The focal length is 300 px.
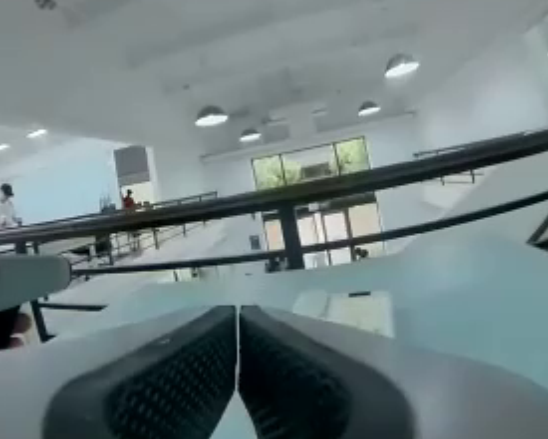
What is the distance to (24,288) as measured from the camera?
146 millimetres

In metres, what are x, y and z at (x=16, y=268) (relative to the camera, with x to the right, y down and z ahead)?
(-0.145, 0.035, 0.140)

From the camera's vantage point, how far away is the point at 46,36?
284.5 centimetres

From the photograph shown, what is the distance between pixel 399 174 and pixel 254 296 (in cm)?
62.0

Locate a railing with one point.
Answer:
(443, 174)

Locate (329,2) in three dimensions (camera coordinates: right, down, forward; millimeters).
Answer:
(951, -3314, 3899)

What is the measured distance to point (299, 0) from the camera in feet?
12.413

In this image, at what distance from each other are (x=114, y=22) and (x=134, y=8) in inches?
16.18

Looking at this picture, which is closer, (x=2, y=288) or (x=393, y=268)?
(x=2, y=288)

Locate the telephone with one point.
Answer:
(349, 314)

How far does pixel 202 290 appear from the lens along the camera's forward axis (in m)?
0.978

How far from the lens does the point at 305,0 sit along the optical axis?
149.02 inches

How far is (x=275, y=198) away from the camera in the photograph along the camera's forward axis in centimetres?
106.8

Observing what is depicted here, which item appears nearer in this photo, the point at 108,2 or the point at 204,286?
the point at 204,286

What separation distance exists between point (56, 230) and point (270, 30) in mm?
4527

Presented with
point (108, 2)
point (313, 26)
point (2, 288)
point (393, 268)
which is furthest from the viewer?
point (313, 26)

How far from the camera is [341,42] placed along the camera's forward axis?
5043mm

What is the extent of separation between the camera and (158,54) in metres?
4.378

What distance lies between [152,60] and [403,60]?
4.128 meters
